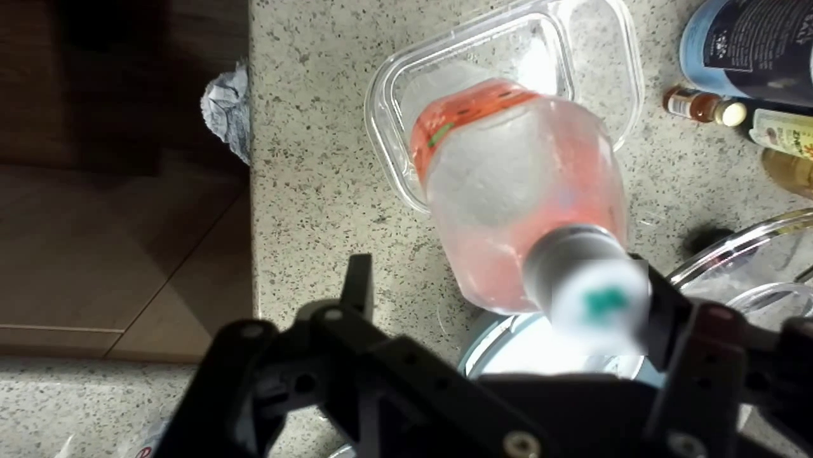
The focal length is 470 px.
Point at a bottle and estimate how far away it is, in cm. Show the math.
Pixel: (693, 104)
Opposite edges: (663, 97), (745, 116)
Size in the image = √((745 - 663)² + (116 - 97)²) = 84 px
Real size ≈ 7.3 cm
Depth = focal length · real size / size in the image = 470 · 7.3 / 84 = 40.8 cm
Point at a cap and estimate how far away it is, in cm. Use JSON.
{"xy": [729, 112], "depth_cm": 36.0}
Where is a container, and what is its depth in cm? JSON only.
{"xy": [557, 46], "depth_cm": 40.1}
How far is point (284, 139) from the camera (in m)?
0.41
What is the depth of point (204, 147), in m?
1.24
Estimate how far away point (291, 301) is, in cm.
47.7
